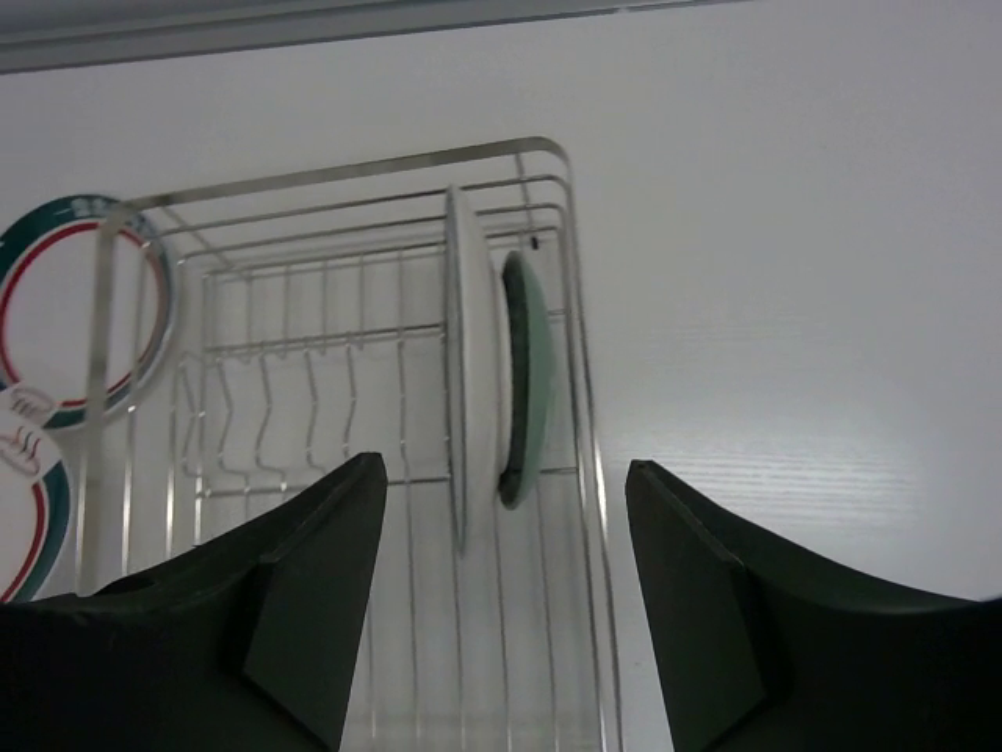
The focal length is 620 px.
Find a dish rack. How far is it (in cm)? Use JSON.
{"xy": [304, 359], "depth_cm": 47.2}
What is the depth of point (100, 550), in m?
0.470
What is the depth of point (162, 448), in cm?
48.1
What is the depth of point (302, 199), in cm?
49.6
